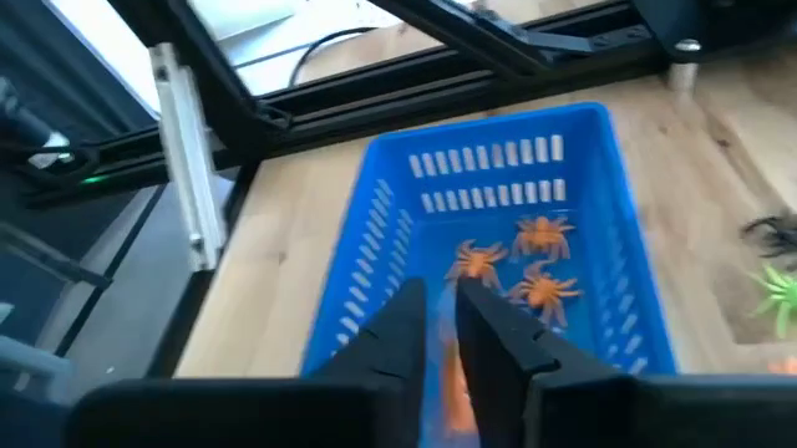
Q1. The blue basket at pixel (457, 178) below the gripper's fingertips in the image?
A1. No.

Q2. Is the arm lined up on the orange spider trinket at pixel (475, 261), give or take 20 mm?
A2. No.

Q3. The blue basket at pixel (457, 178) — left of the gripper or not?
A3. No.

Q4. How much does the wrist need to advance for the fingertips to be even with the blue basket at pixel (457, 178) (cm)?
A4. Approx. 11.4 cm.

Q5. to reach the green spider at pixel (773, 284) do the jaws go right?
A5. Yes.

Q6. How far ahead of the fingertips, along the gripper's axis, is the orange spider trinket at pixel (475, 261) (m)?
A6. Approx. 0.090 m.

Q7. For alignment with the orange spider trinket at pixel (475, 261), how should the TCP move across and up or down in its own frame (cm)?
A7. 2.4 cm to the right, 3.5 cm down.

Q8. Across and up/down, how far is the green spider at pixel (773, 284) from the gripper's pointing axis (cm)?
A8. 13.7 cm to the right, 2.4 cm down.

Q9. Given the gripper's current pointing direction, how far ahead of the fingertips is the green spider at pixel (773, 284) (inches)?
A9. Approx. 1.9 in.

